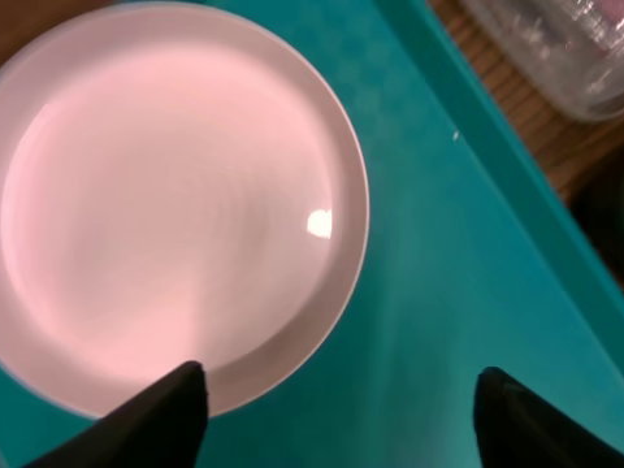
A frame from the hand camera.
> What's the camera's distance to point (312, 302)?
19.5 centimeters.
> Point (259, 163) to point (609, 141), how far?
17.7 centimeters.
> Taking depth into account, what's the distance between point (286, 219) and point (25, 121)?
13.0 centimeters.
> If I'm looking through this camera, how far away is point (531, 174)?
19.1 centimeters.
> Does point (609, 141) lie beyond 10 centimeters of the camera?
Yes.
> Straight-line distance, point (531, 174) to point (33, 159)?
23.6 centimeters.
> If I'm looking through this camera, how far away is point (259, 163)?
20.6 centimeters.
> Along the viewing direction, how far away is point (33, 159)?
21.0 centimeters.
